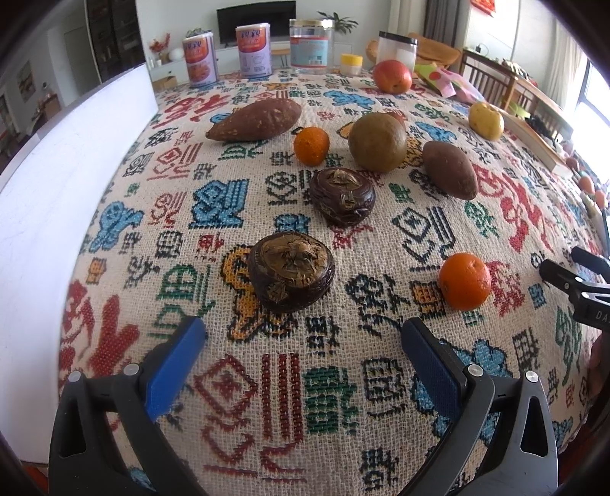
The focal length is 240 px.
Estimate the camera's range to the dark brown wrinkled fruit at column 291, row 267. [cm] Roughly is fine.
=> Approximately 10 cm.
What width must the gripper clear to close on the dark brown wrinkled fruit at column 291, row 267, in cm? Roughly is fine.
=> Approximately 4 cm.
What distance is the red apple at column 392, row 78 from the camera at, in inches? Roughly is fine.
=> Approximately 11 in.
